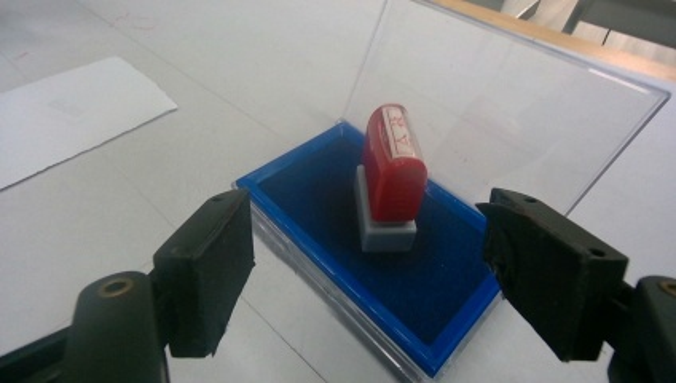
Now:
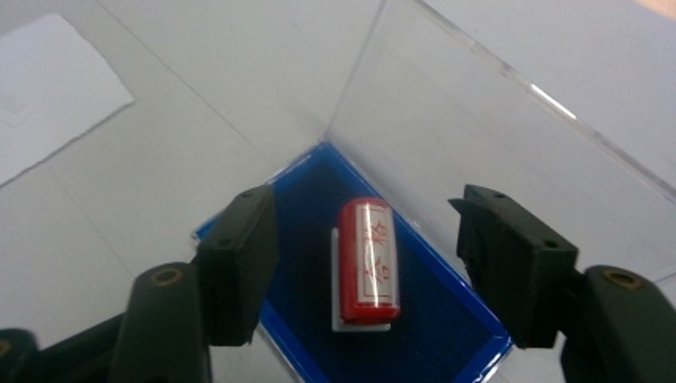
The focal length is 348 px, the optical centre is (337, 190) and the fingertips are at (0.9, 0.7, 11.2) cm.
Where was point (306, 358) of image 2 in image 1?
[342, 271]
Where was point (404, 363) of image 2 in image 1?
[432, 274]
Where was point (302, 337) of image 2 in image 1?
[335, 255]
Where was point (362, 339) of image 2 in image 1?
[391, 256]
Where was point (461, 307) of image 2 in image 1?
[476, 232]
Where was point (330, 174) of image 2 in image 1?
[348, 144]
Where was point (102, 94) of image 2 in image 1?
[151, 104]
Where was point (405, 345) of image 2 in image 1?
[431, 260]
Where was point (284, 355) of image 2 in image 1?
[323, 266]
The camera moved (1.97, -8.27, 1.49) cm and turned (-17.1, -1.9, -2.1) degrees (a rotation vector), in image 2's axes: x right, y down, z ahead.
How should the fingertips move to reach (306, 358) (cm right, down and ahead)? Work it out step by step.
Match in image 1: (342, 271)
Lens distortion: small
Without the rotation = (342, 271) rotated by (17.1, 1.9, 2.1) degrees = (352, 166)
Parallax in y = 166 - 358 = -192 px
Pixels from centre = 166 - 190 = -24 px
Depth = (focal length · move down - pixels from centre · move ahead) / parallax = (348 · (-8.27) - (-24) · 1.49) / (-192) = (-2877.96 - (-35.76)) / (-192) = -2842.2 / (-192) = 14.8 cm
Right of the camera = (x - centre x) · depth / focal length = (306 - 337) · 14.8 / 348 = -1.3 cm
Down from the camera = (y - centre y) · depth / focal length = (358 - 190) · 14.8 / 348 = 7.1 cm
From the fingertips = (right, down, depth) - fingertips = (-1.3, 7.1, 14.8) - (0.9, 0.7, 11.2) = (-2.2, 6.4, 3.6) cm
If I closed now, would that point be between the fingertips? no
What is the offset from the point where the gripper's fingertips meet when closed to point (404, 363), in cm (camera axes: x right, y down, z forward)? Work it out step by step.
Match in image 1: (432, 274)
Lens distortion: small
Without the rotation = (432, 274) rotated by (17.1, 1.9, 2.1) degrees = (441, 172)
Parallax in y = 172 - 363 = -191 px
Pixels from centre = 172 - 190 = -18 px
Depth = (focal length · move down - pixels from centre · move ahead) / parallax = (348 · (-8.27) - (-18) · 1.49) / (-191) = (-2877.96 - (-26.82)) / (-191) = -2851.14 / (-191) = 14.9 cm
Right of the camera = (x - centre x) · depth / focal length = (404 - 337) · 14.9 / 348 = 2.9 cm
Down from the camera = (y - centre y) · depth / focal length = (363 - 190) · 14.9 / 348 = 7.4 cm
From the fingertips = (right, down, depth) - fingertips = (2.9, 7.4, 14.9) - (0.9, 0.7, 11.2) = (2.0, 6.7, 3.7) cm
If I closed now, would that point be between the fingertips? no
